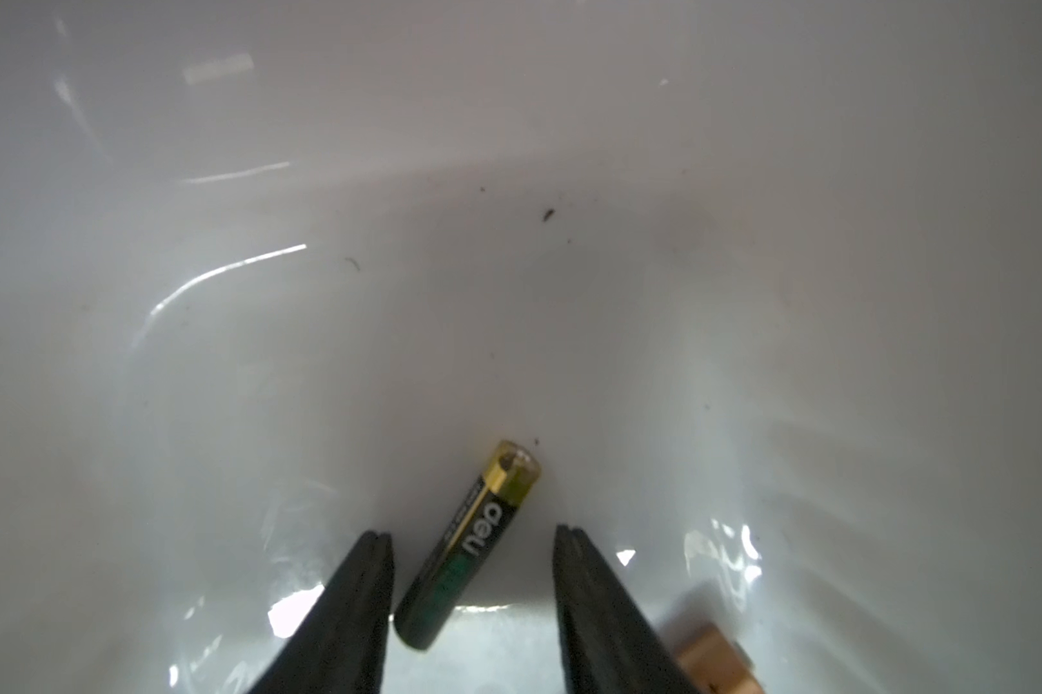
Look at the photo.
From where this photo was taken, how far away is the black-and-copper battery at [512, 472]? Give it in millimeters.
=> approximately 91 mm
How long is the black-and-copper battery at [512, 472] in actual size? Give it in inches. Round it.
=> approximately 2 in
